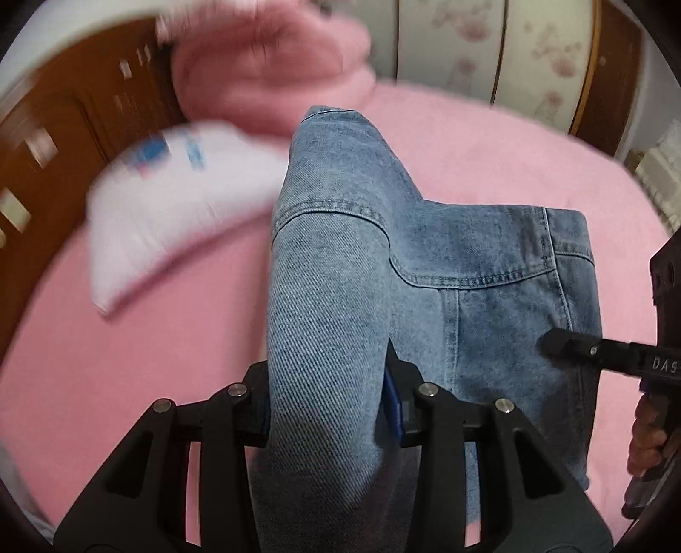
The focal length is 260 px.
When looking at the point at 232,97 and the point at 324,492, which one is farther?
the point at 232,97

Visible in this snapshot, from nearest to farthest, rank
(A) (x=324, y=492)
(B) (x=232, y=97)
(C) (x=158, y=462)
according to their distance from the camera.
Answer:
(C) (x=158, y=462)
(A) (x=324, y=492)
(B) (x=232, y=97)

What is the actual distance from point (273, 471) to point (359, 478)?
31 millimetres

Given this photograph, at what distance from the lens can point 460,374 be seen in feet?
0.545

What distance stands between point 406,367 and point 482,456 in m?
0.047

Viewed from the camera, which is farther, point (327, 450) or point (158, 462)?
point (327, 450)

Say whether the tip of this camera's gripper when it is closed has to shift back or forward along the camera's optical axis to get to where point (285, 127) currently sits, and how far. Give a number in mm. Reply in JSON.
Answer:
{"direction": "forward", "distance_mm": 400}

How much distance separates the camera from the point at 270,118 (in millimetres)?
513

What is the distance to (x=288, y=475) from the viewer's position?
0.069m

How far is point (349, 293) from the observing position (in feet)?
0.324

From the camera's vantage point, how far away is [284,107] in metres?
0.504

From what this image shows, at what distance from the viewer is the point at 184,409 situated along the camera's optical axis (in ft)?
0.230

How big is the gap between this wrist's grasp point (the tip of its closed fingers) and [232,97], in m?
0.633

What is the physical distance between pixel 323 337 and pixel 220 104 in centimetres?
65.7

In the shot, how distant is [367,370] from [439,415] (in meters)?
0.031

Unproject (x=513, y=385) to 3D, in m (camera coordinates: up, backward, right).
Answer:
(-0.085, -0.157, 0.137)

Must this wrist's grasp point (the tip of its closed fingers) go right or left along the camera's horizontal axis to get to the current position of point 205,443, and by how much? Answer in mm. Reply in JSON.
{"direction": "left", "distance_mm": 36}

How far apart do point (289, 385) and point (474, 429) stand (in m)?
0.063

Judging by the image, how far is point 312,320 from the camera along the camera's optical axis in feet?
0.301

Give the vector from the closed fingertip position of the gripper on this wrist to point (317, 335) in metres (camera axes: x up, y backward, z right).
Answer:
(0.014, 0.041, -0.007)

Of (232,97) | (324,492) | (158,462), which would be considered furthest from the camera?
(232,97)

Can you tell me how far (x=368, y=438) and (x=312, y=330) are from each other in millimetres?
45

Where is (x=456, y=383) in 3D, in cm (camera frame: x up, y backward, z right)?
(-7.7, -16.4, 8.6)

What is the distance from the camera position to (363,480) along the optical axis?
73 millimetres

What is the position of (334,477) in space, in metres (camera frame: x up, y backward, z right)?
(-0.069, -0.070, -0.001)

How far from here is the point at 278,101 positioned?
497 millimetres
